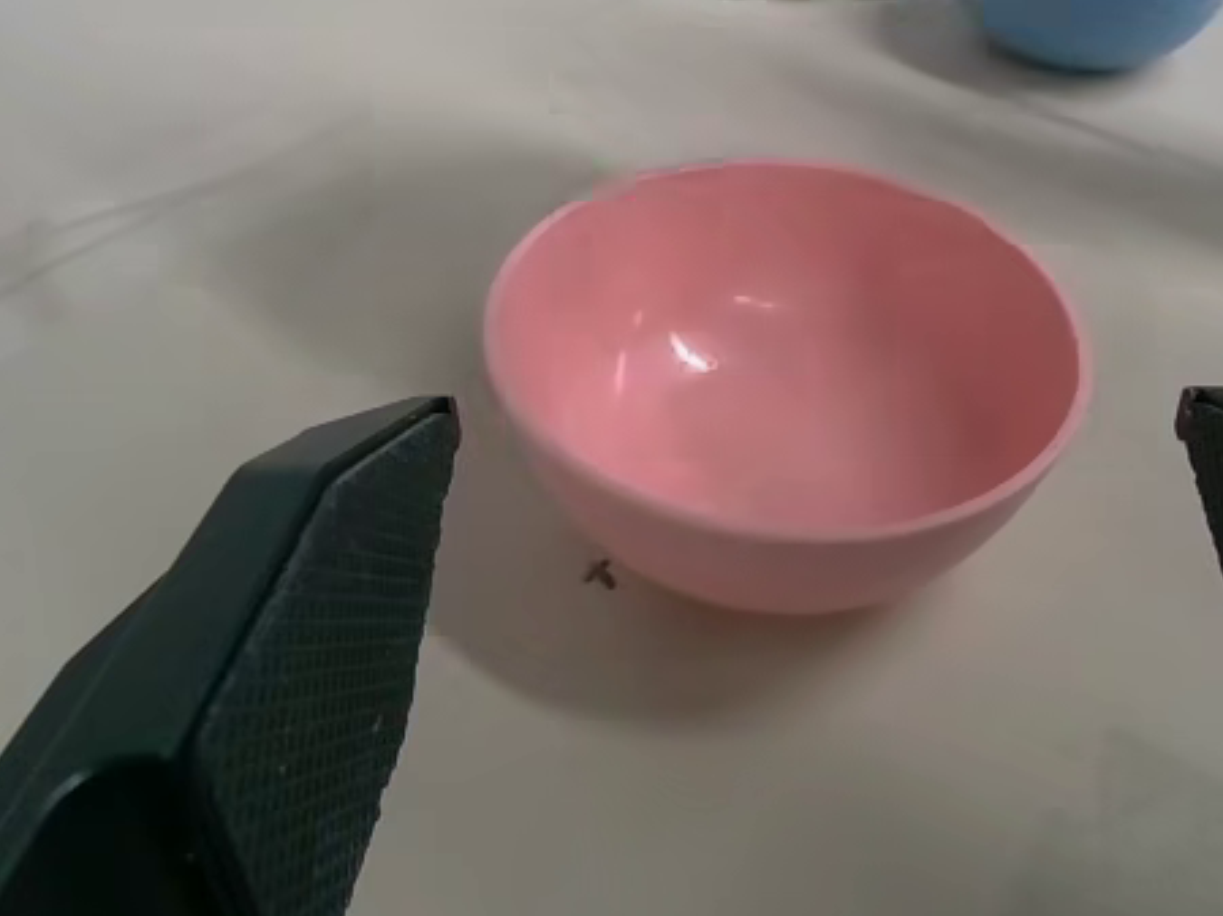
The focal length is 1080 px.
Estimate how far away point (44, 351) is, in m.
0.312
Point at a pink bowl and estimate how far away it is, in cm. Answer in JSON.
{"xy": [778, 376], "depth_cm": 30.7}
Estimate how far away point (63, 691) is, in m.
0.060
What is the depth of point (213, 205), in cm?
37.2
